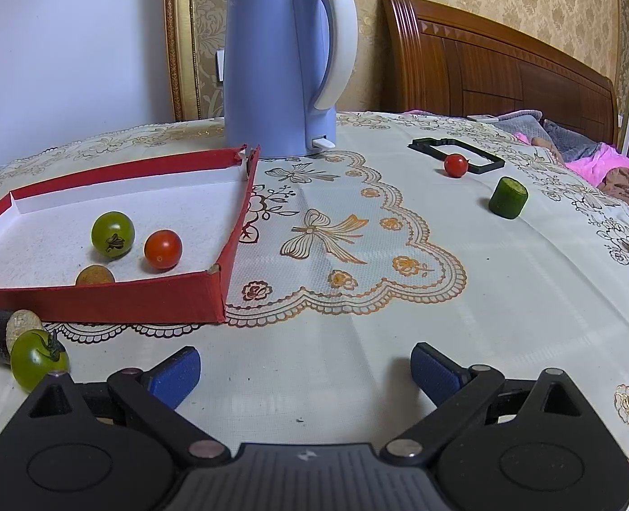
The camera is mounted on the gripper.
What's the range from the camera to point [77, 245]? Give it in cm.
The depth is 23.9 centimeters.
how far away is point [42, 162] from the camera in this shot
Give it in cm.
The depth is 48.6 centimeters.
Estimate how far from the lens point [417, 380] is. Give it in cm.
Its depth is about 13.4 centimeters.
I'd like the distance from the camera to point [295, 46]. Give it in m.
Somewhere near 0.325 meters.
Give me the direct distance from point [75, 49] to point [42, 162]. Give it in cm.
About 47.2 centimeters, straight-line.
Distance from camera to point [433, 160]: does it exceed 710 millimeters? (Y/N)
N
